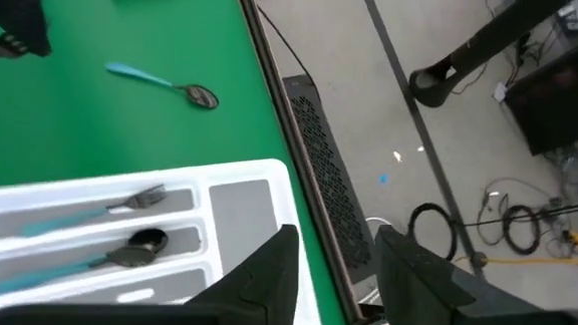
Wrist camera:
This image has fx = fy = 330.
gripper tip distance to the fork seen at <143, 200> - 16.2 in.
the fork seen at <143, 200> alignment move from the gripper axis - 9.2 in to the left; 4.9 in down.
